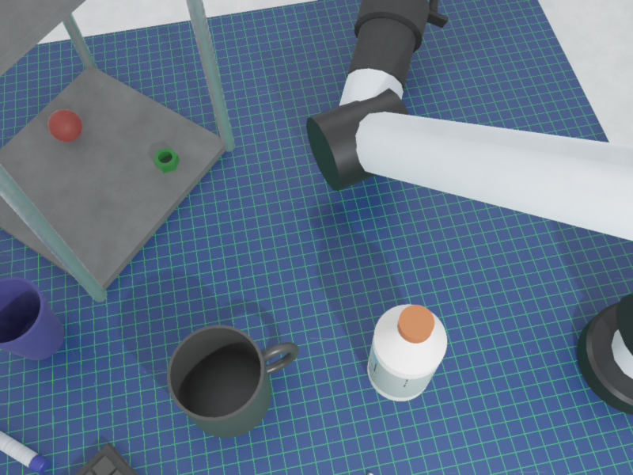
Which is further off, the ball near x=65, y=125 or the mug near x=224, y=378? The ball.
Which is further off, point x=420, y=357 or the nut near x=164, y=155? The nut near x=164, y=155.
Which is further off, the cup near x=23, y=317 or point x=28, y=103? Point x=28, y=103.
